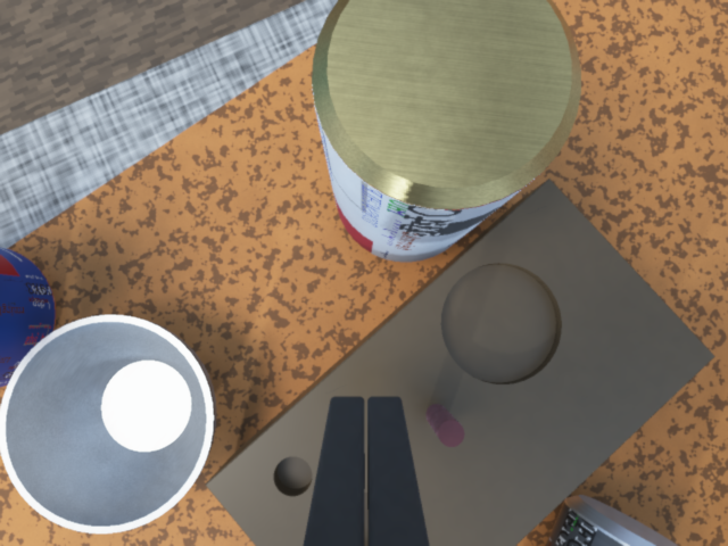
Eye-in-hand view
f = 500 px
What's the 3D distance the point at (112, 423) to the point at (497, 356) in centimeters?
roughly 17.3 cm

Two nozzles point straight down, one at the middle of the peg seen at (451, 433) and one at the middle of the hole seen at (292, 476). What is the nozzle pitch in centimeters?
roughly 5.8 cm

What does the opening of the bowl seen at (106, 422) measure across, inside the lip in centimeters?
roughly 7.7 cm

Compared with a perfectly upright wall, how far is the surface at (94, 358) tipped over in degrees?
roughly 36°

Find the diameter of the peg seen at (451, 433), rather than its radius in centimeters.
roughly 0.8 cm

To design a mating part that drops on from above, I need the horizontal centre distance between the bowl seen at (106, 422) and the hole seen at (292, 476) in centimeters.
roughly 7.5 cm

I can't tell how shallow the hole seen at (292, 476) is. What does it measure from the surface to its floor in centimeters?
roughly 0.8 cm

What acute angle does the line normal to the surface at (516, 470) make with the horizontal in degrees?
roughly 90°

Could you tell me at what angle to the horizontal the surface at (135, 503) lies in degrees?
roughly 68°

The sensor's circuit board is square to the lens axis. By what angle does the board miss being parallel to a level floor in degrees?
roughly 5°

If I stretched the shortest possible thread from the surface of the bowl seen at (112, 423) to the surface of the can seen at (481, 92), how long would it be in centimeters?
roughly 8.0 cm

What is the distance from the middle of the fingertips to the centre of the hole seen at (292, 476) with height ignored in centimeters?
roughly 3.8 cm

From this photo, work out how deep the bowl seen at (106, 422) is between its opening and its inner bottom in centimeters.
roughly 3.6 cm

